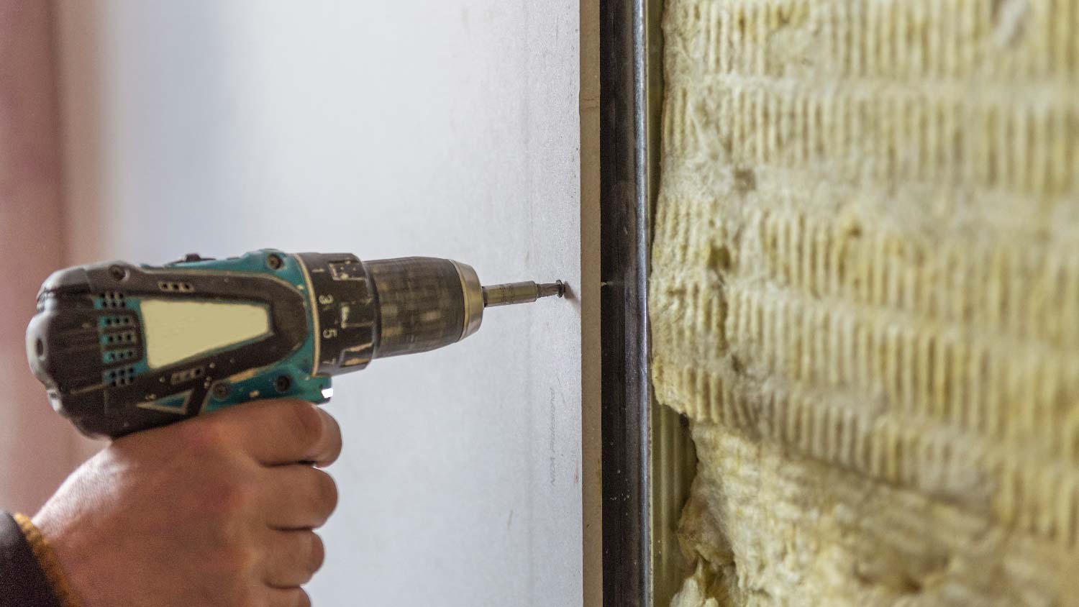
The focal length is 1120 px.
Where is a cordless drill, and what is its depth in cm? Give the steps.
Position in the image: (242, 331)
Opposite edges: (30, 357), (561, 284)
Span in the image = √((561 − 30)² + (357 − 284)²) = 536 px
True span ≈ 23.0 cm
Distance = focal length × true span / span in the image = 1120 × 23.0 / 536 = 48.1 cm
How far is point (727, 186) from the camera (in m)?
0.469
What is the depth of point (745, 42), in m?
0.451
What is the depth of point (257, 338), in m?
0.481
